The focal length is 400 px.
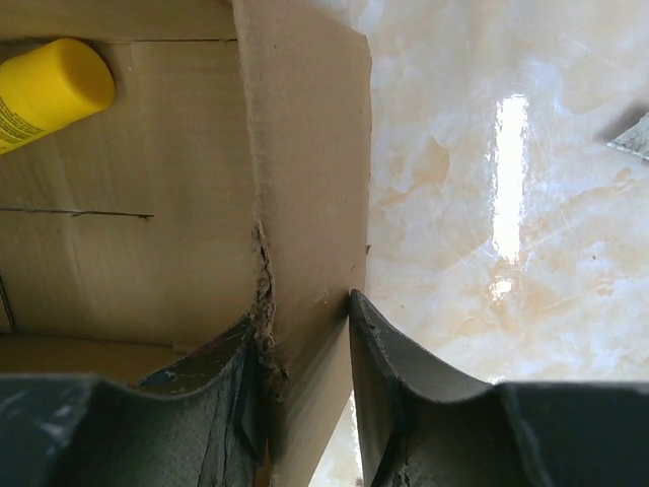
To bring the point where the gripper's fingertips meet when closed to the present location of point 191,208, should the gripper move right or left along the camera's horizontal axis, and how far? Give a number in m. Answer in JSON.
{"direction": "left", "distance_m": 0.062}

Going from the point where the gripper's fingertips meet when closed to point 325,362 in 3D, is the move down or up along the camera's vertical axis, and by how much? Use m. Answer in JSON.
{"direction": "down", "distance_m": 0.021}

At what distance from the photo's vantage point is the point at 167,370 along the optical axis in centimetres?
7.8

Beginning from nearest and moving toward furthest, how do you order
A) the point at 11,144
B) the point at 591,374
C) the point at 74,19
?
the point at 74,19, the point at 11,144, the point at 591,374

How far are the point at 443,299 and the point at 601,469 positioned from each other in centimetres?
17.0

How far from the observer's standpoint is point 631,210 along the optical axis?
0.169 meters

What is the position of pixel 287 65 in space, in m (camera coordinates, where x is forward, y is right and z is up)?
(0.095, -0.009, 0.044)

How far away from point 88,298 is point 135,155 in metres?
0.092

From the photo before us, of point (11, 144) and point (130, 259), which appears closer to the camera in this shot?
point (11, 144)

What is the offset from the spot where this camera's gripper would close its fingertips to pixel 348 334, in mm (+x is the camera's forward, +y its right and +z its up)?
(14, 13, -16)

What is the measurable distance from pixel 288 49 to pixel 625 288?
0.183 m

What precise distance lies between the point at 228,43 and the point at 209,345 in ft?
0.437

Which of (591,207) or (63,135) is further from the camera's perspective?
(63,135)

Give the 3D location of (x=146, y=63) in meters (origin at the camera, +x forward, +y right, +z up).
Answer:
(0.174, -0.079, 0.081)

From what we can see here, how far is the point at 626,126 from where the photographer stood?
158mm

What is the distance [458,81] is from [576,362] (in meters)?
0.149

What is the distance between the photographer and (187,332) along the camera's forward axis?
22.3cm

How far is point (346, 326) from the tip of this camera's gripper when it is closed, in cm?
1.9

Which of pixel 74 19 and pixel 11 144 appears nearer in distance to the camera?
pixel 74 19

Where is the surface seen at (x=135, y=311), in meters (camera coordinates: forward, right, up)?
(0.223, -0.107, -0.037)

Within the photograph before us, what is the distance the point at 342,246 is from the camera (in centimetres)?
14.6

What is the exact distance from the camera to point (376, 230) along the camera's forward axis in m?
0.189

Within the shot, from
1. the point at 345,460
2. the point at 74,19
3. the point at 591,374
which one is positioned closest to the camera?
the point at 74,19

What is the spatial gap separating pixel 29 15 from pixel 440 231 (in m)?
0.188

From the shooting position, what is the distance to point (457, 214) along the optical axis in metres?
0.180

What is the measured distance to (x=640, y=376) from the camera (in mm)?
195

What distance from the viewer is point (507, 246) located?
182 millimetres
